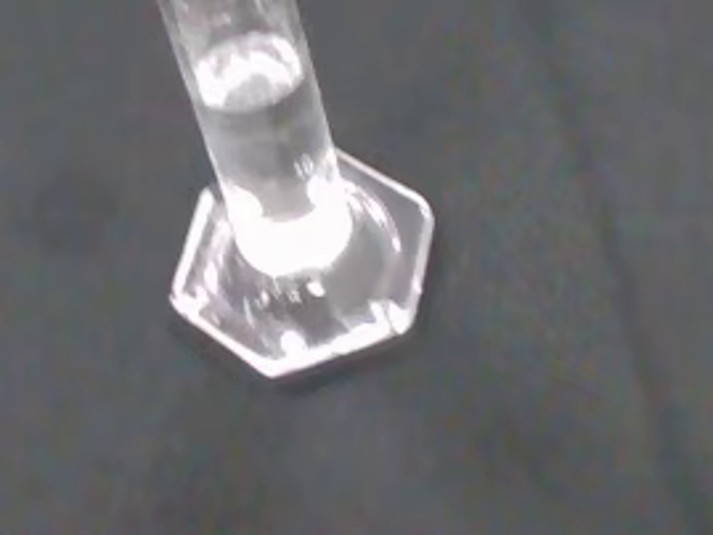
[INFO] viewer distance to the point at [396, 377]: 35.9 cm
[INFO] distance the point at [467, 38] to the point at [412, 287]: 8.3 cm
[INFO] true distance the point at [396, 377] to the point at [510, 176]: 6.2 cm
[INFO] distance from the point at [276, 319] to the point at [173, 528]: 5.3 cm
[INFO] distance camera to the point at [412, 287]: 37.0 cm
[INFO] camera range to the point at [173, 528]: 34.4 cm
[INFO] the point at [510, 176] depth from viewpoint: 38.9 cm
